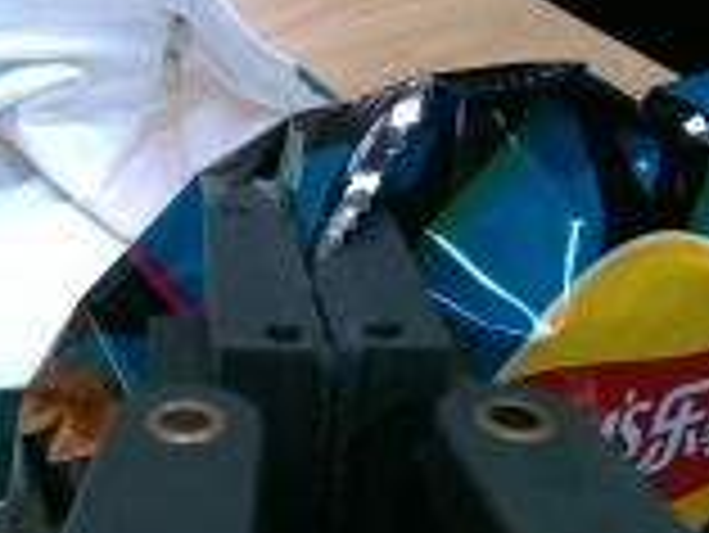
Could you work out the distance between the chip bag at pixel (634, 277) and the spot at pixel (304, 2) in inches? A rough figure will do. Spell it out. Twenty inches.
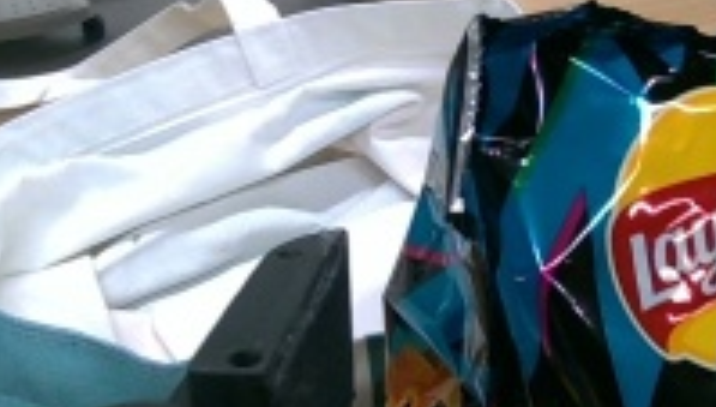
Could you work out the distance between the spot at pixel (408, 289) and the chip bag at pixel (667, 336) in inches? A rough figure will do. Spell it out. Two inches.
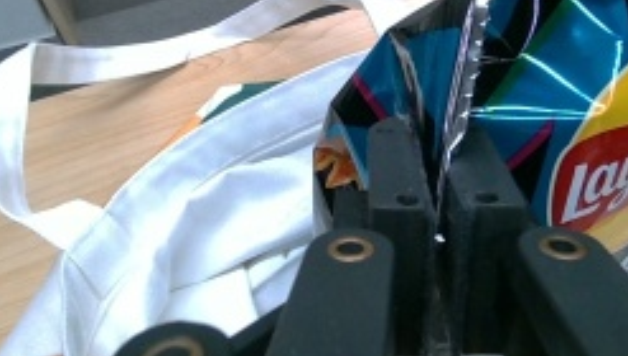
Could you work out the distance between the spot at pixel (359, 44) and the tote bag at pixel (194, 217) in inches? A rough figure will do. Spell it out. Eight inches.
